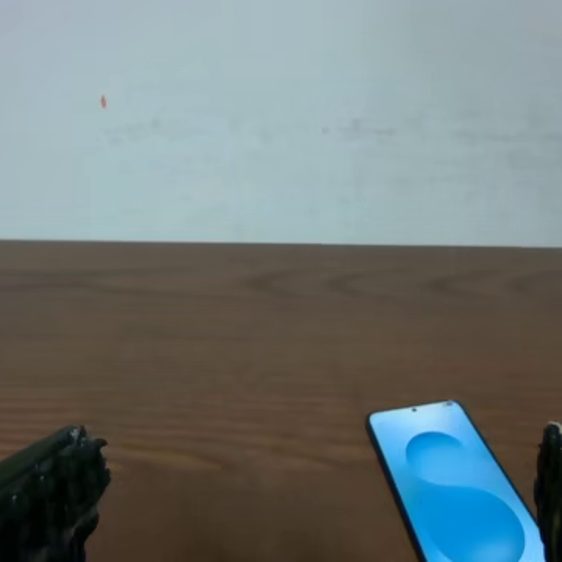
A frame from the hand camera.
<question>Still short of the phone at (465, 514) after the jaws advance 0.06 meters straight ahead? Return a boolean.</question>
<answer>true</answer>
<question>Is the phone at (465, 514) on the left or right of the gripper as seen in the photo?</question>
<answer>right</answer>
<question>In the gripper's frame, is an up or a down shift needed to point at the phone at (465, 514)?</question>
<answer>down</answer>
